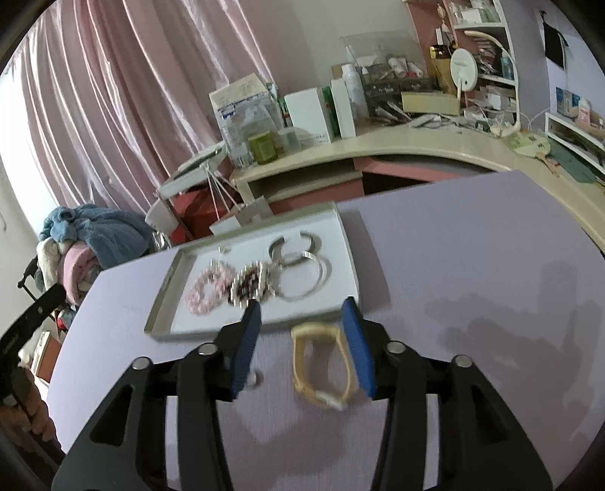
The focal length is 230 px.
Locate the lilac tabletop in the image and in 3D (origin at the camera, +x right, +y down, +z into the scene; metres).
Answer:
(472,264), at (0.200, 0.023, 0.220)

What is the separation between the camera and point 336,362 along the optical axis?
19.8 centimetres

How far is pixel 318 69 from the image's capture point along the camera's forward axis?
78.9cm

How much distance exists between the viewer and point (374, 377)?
0.07 meters

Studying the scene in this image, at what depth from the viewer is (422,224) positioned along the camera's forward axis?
29.5 centimetres

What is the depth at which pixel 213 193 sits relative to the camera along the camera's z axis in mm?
663

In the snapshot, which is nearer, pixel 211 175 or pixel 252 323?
pixel 252 323

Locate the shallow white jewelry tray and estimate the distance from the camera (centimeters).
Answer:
(161,317), 29.9 centimeters

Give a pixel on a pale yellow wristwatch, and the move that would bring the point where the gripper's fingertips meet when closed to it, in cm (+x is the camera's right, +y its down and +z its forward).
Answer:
(323,368), offset (2.0, 8.0, 6.8)

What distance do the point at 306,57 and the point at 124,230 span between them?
3.893ft

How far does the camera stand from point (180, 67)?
0.68 meters

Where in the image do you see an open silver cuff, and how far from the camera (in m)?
(295, 246), 0.340 m

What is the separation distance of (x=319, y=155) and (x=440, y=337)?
58.9 centimetres

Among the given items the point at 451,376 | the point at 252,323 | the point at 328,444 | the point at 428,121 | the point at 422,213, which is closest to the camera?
the point at 451,376

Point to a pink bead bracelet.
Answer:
[206,291]

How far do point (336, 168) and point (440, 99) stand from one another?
1.574 ft

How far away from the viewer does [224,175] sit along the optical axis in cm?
67.4

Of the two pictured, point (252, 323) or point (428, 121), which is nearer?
point (252, 323)

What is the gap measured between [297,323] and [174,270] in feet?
0.86

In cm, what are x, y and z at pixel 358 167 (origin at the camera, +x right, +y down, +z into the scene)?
(17.5, -24.0, 68.0)

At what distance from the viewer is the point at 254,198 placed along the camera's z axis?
70.6 centimetres

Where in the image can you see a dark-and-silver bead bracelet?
(251, 284)

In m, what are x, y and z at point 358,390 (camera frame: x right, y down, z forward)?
(0.050, 0.127, 0.171)
